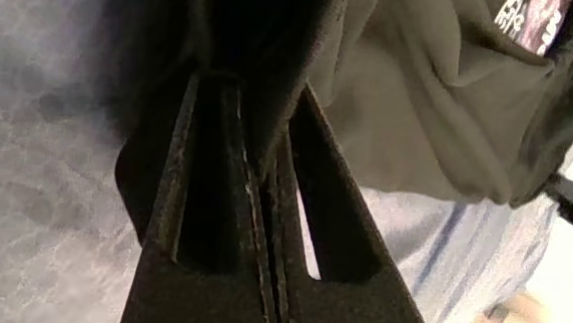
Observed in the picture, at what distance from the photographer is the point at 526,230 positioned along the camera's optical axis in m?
0.918

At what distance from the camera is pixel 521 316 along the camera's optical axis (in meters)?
1.676

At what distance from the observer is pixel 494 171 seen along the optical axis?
1.492ft

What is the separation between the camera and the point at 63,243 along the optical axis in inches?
6.03

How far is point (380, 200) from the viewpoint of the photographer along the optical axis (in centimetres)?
33.9

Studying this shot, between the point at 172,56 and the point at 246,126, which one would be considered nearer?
the point at 246,126

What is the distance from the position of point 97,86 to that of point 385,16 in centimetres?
11.2

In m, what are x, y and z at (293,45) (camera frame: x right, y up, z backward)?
(0.001, 0.022, -0.123)

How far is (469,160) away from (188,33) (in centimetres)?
29.0

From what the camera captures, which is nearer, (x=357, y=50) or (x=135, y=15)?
(x=135, y=15)

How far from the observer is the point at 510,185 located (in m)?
0.561

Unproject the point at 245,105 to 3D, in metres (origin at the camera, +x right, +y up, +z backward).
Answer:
(-0.008, 0.010, -0.116)

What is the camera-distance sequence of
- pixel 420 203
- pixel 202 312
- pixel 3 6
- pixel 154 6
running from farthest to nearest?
pixel 420 203
pixel 154 6
pixel 3 6
pixel 202 312

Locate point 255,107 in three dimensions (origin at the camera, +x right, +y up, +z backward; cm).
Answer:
(-0.6, 1.0, -11.5)

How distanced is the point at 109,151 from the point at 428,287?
0.448 meters

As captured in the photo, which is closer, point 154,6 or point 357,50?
point 154,6

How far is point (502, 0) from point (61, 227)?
0.885 ft

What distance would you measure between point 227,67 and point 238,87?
0.040 ft

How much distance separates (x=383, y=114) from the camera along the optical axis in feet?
0.853

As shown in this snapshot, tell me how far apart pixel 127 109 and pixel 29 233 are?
0.035 metres

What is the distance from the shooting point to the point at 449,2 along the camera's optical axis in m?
0.227

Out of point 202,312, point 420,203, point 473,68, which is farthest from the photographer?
point 420,203

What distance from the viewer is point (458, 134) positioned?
0.350 metres
